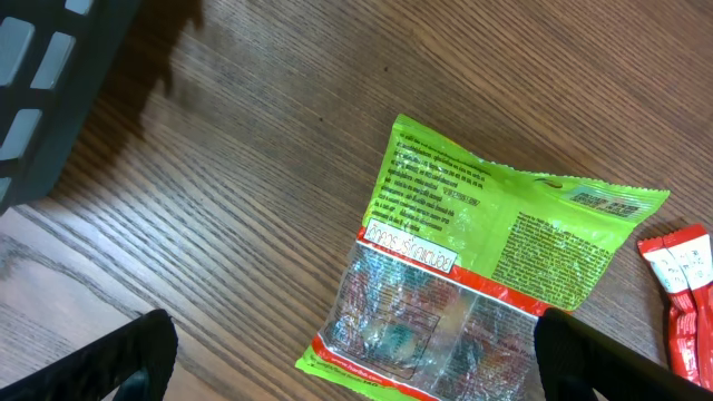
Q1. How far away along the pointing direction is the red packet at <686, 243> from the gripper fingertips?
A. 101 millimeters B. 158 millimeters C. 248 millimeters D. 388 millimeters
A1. A

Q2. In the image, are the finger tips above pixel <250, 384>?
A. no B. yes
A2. B

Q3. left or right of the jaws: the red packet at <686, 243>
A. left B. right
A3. B

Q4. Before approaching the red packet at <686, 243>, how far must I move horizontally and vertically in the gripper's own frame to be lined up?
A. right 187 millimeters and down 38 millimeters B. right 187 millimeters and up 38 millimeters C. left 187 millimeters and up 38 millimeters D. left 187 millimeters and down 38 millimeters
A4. A

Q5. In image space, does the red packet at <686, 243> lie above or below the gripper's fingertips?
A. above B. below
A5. A

